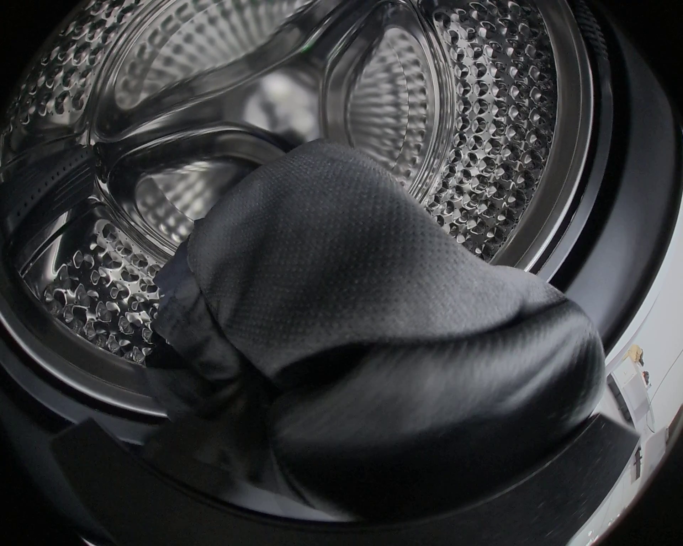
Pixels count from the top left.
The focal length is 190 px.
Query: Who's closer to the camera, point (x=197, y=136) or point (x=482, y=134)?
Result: point (x=197, y=136)
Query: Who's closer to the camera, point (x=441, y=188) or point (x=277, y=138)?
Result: point (x=277, y=138)
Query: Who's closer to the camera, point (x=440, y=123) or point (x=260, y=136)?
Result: point (x=260, y=136)
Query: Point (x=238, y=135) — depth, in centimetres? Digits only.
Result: 14.6
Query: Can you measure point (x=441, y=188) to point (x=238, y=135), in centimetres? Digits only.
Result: 29.9
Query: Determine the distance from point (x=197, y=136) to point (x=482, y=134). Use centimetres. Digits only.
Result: 35.6
